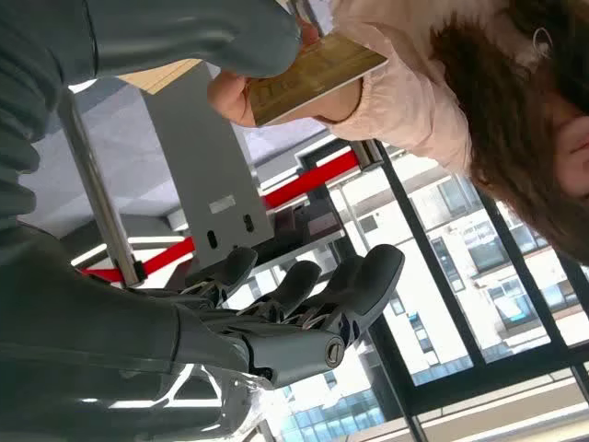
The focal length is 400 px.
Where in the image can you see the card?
(313, 74)

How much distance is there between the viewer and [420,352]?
136.14 inches

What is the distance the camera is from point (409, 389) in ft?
11.207

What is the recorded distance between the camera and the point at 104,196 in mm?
1377

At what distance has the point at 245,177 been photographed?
104.9 cm

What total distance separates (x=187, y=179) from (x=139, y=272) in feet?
1.519

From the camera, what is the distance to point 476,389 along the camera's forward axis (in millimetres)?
3214

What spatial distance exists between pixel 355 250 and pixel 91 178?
9.102ft

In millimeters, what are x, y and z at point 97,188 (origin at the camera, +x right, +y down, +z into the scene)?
(-681, -112, 1380)

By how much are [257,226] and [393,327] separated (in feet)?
9.531

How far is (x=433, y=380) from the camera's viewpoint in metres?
3.365

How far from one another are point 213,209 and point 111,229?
51.0 cm

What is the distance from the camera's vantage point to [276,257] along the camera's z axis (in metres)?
0.973

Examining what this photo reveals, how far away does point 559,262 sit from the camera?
308.4cm

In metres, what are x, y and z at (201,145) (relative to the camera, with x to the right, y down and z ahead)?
(-0.253, -0.203, 1.084)
